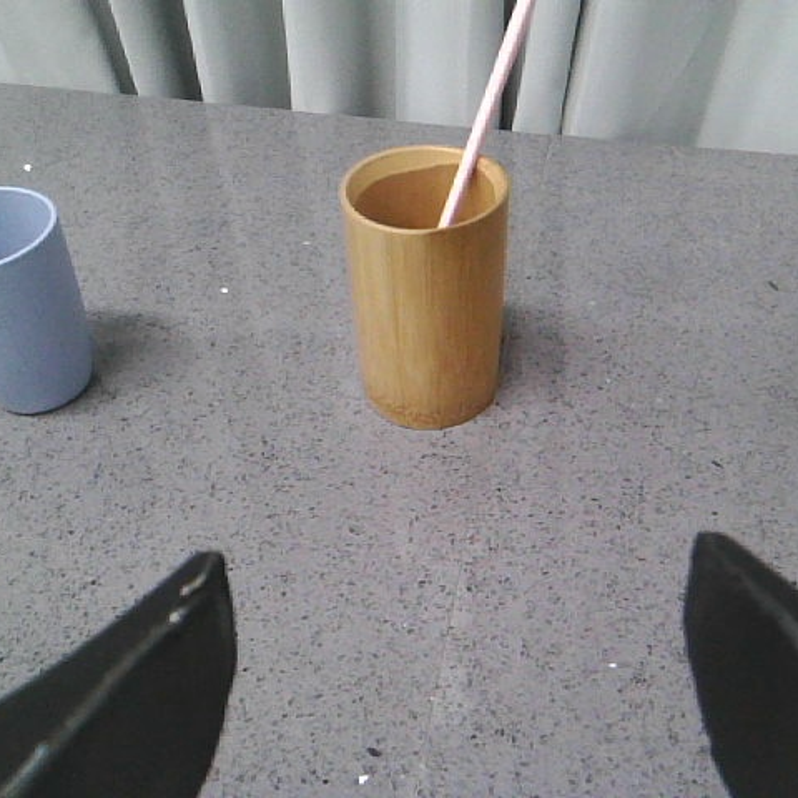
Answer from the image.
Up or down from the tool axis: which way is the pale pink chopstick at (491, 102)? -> Up.
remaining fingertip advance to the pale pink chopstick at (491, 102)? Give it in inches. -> Around 12.8 in.
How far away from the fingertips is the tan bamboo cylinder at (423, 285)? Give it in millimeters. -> Around 272 mm.
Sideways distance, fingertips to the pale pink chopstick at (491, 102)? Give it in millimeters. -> Right 13 mm.
